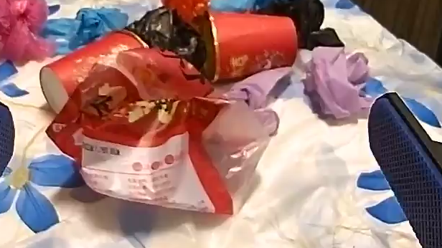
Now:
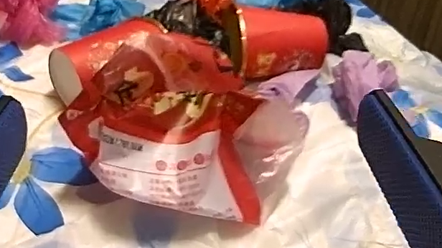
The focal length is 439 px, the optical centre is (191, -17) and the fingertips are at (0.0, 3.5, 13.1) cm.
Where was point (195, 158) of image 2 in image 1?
[166, 159]
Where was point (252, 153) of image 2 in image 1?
[221, 151]
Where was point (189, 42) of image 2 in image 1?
[158, 56]
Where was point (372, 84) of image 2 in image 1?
[341, 79]
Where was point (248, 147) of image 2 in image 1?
[217, 145]
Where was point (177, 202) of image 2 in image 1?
[152, 198]
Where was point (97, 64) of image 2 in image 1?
[80, 79]
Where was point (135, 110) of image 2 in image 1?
[111, 119]
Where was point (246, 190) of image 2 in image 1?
[216, 184]
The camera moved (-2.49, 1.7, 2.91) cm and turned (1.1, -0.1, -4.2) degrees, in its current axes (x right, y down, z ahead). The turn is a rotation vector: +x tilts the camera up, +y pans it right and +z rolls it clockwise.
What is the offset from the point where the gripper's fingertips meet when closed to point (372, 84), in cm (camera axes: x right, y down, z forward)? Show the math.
Match in image 1: (341, 79)
Lens distortion: too large to triangulate
Depth ≈ 33.8 cm
Right of the camera ≈ 15.1 cm
Down from the camera ≈ 8.5 cm
From the fingertips = (right, down, depth) - fingertips = (15.1, 8.5, 33.8) - (0.0, 3.5, 13.1) = (15.1, 5.0, 20.7) cm
Between the fingers? no
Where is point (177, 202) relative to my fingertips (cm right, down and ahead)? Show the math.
Match in image 1: (152, 198)
Lens distortion: too large to triangulate
Depth ≈ 20.5 cm
Right of the camera ≈ -0.7 cm
Down from the camera ≈ 11.3 cm
From the fingertips = (right, down, depth) - fingertips = (-0.7, 11.3, 20.5) - (0.0, 3.5, 13.1) = (-0.7, 7.8, 7.4) cm
Between the fingers? no
